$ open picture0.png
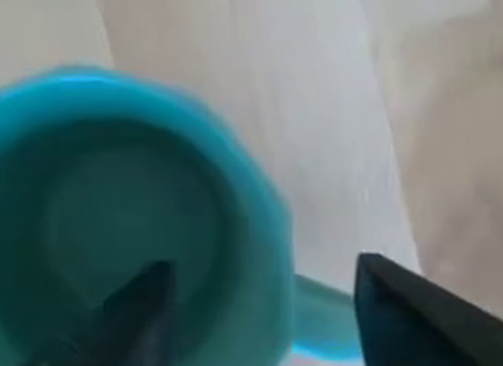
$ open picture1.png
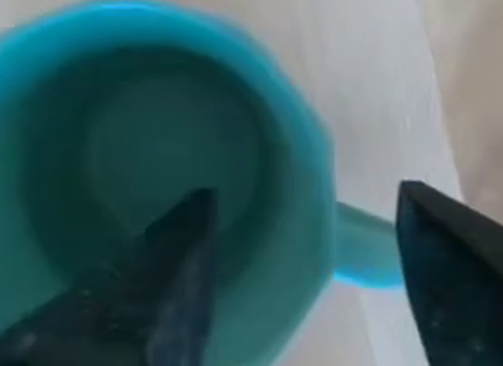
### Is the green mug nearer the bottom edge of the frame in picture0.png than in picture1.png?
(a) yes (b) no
(a)

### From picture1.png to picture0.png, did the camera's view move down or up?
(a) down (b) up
(b)

